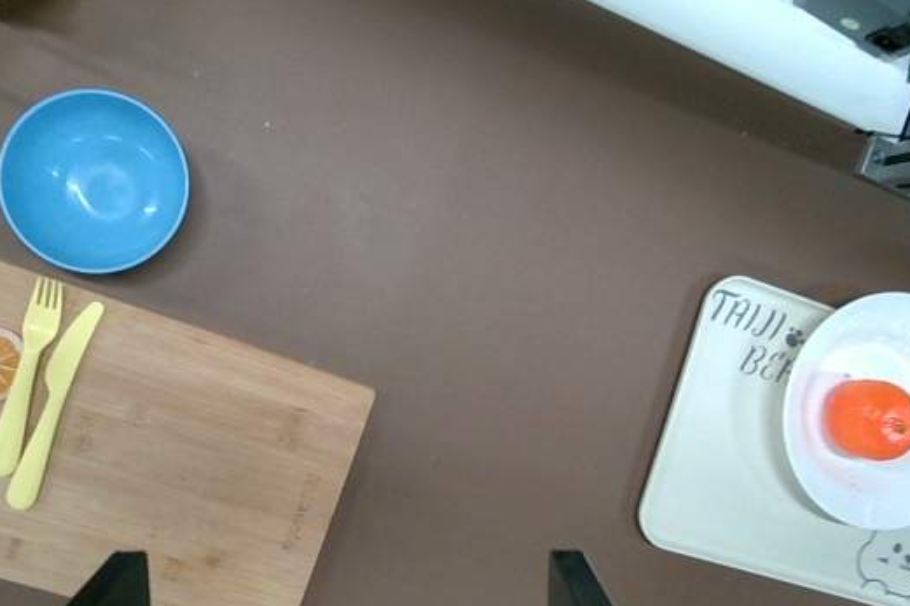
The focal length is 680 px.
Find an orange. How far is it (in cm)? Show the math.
Pixel: (870, 416)
Opposite edges: (873, 379), (873, 460)
Size in pixels = 460 - 379 = 81 px
Actual size ≈ 7.4 cm
Depth = focal length · actual size / size in pixels = 680 · 7.4 / 81 = 62.1 cm
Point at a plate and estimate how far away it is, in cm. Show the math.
Pixel: (886, 336)
Opposite edges: (864, 297), (864, 528)
Size in pixels = 528 - 297 = 231 px
Actual size ≈ 22.2 cm
Depth = focal length · actual size / size in pixels = 680 · 22.2 / 231 = 65.4 cm
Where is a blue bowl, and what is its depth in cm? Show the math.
Pixel: (91, 175)
Opposite edges: (92, 89), (92, 273)
Size in pixels = 273 - 89 = 184 px
Actual size ≈ 13.7 cm
Depth = focal length · actual size / size in pixels = 680 · 13.7 / 184 = 50.6 cm
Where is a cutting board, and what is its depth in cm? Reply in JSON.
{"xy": [203, 446], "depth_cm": 55.7}
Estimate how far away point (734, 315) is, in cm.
64.4
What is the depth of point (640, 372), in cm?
63.3
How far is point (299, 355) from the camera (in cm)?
58.2
